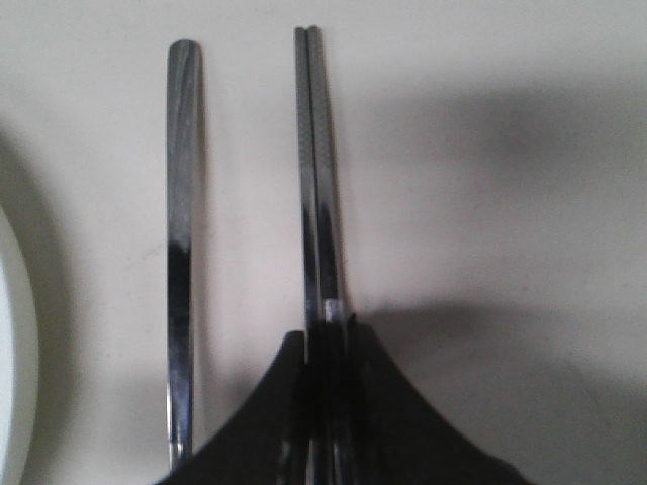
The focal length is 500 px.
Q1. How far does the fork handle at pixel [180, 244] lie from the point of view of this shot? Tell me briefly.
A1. Roughly 13.7 cm.

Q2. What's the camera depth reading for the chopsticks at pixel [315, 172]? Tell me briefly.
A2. 13.5 cm.

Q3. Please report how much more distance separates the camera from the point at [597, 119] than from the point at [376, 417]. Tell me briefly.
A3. My estimate is 5.0 cm.

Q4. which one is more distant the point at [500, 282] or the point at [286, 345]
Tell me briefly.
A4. My answer is the point at [500, 282].

